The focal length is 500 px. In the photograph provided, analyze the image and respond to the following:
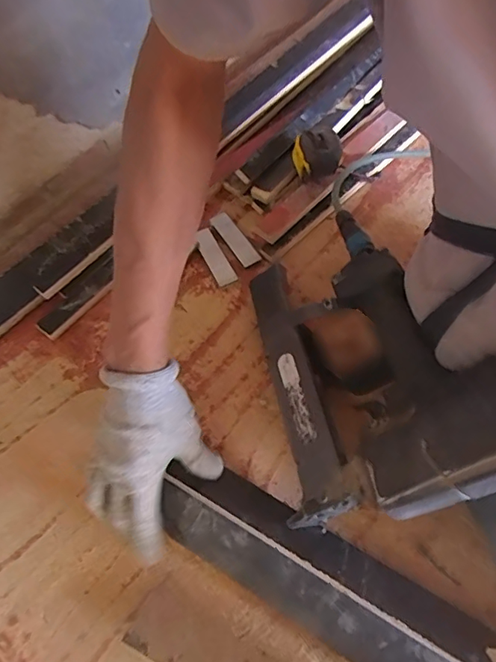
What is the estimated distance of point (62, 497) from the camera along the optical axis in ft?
1.711

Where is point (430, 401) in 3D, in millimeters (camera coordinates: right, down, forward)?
(157, 61, 429)

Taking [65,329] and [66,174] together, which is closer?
[65,329]

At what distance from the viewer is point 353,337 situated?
0.582m

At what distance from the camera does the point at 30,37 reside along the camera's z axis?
61.6cm

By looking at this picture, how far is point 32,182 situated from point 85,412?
1.220 ft

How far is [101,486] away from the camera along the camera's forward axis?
453 millimetres

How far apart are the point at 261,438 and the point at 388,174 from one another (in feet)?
1.473

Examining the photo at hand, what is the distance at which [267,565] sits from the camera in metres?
0.454

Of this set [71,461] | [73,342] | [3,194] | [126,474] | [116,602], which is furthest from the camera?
[3,194]

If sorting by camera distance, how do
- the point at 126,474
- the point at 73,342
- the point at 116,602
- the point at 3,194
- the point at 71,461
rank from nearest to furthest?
the point at 126,474 → the point at 116,602 → the point at 71,461 → the point at 73,342 → the point at 3,194

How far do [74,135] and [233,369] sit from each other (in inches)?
17.39

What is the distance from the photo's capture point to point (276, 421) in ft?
1.828

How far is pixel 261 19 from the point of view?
10.62 inches

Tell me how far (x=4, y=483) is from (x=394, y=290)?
45.7 cm

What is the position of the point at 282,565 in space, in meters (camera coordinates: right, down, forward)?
(0.031, 0.212, 0.452)

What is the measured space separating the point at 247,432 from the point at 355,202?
376 millimetres

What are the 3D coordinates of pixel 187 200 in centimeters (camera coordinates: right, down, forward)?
(-5.1, -10.9, 41.8)

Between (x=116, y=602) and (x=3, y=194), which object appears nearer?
(x=116, y=602)

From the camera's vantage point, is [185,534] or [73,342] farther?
[73,342]

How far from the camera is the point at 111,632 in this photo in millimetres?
458

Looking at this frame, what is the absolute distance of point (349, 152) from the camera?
28.27 inches

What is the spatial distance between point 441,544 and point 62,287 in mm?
528
